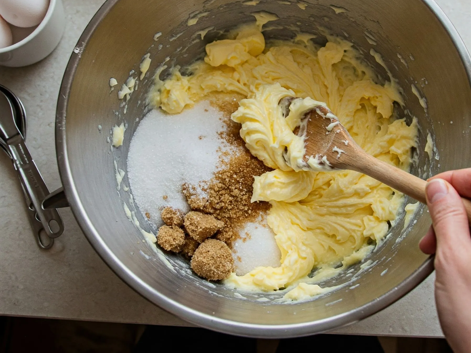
Prompt: Checking: how far is the brown sugar pile @ (216, 207) from my camera right now? Report lengths in centimetres. No need to be exact. Write numbers in words.
Response: Fifty-five centimetres

Prompt: What depth would a depth sensor at the camera report for the brown sugar clump @ (212, 260)? Report lengths in centimetres. No need to be exact. Write numbers in words.
Response: Fifty-two centimetres

Prompt: Between the wooden spoon @ (364, 163) and the brown sugar clump @ (212, 260), what's the distance? Report lengths in centimetres. No need to be exact. Write numbers in words.
Response: Thirteen centimetres

Prompt: At what distance from the camera does the wooden spoon appear? Report lengths in centimetres. No need to be exact. Write numbers in words.
Response: Fifty-one centimetres

Prompt: How far is the granulated sugar pile @ (203, 179) from me, looking through this camera? Report lengths in centimetres. No need to be exact. Write numbers in words.
Response: Fifty-six centimetres

Prompt: From where this photo was taken, how far away is the surface at (410, 26)? Report lengths in centimetres. No need to be exact. Write numbers in words.
Response: Fifty-one centimetres

Prompt: Depth reading at the surface at (445, 161)? Report lengths in centimetres. No need to be exact. Write numbers in words.
Response: Fifty centimetres

